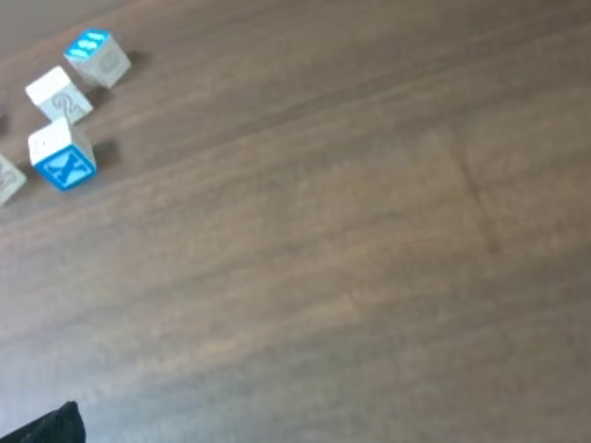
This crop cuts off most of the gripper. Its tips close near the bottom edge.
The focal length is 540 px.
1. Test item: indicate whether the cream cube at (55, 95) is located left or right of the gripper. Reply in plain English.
To bring the tool in line with the cream cube at (55, 95), nudge it left.
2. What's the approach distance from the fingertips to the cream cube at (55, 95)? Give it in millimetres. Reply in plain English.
The axial distance from the jaws to the cream cube at (55, 95) is 328 mm.
